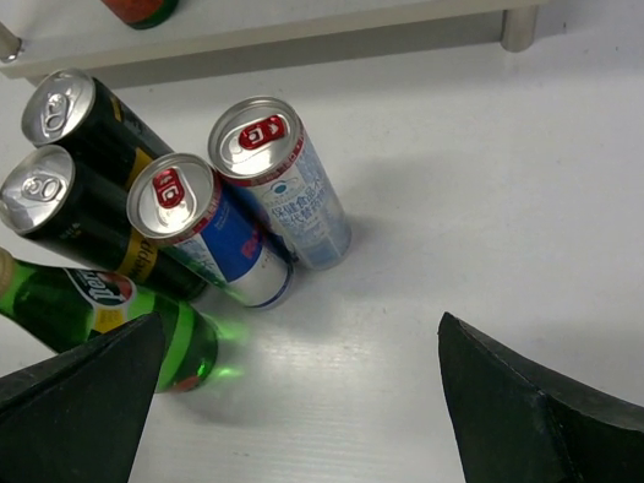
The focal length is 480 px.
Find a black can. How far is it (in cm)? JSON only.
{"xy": [54, 201], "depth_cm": 25.5}
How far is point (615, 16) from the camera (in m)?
0.36
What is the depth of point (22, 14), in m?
0.48
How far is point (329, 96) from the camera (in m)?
0.41
